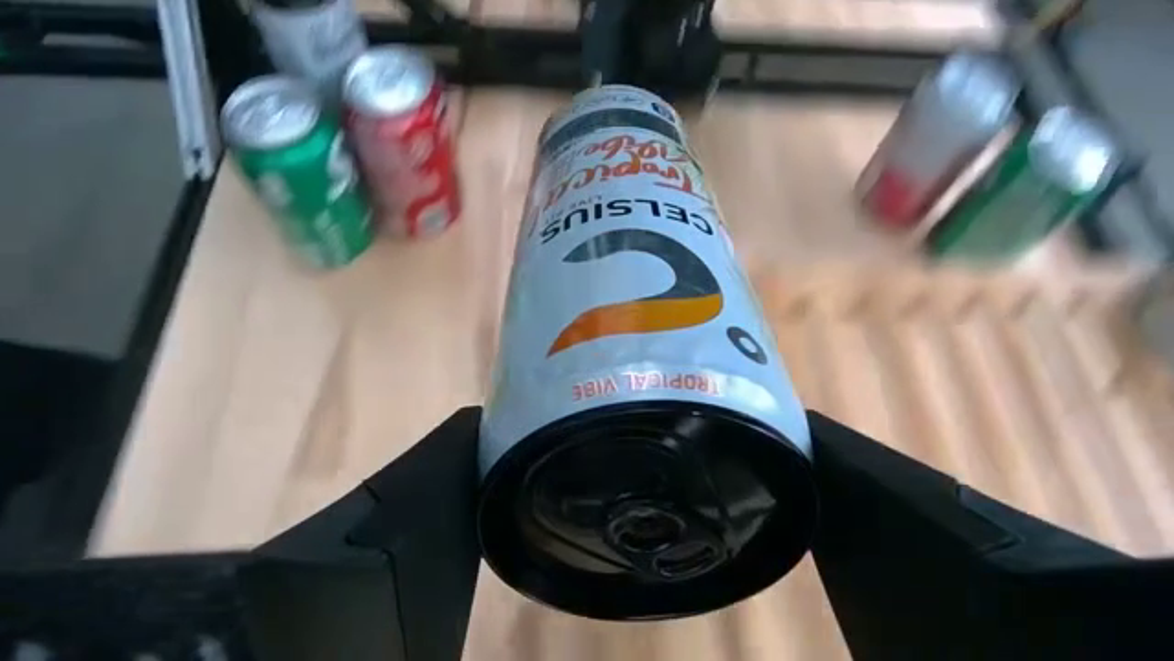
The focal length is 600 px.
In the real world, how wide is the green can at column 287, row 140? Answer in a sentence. The estimated width of the green can at column 287, row 140 is 6.0 cm.
